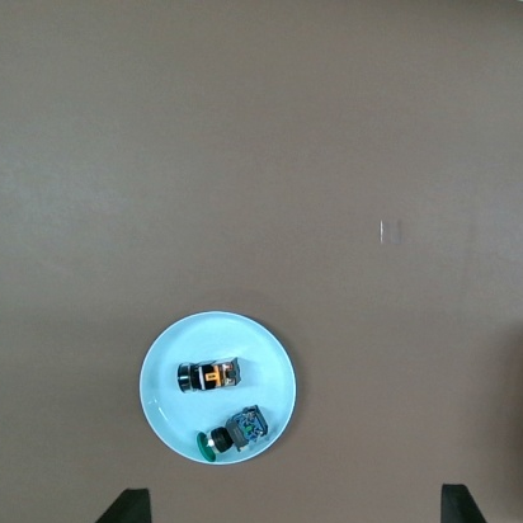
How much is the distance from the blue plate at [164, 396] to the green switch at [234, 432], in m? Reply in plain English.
The distance of the blue plate at [164, 396] from the green switch at [234, 432] is about 0.099 m.
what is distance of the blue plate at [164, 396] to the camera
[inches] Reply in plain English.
Relative to the camera, the blue plate at [164, 396] sits at a depth of 23.7 in.
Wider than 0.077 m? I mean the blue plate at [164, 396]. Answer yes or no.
Yes
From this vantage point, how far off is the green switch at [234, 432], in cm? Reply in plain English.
The camera is separated from the green switch at [234, 432] by 58.7 cm.
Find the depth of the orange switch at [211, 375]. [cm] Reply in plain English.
The orange switch at [211, 375] lies at roughly 56.8 cm from the camera.
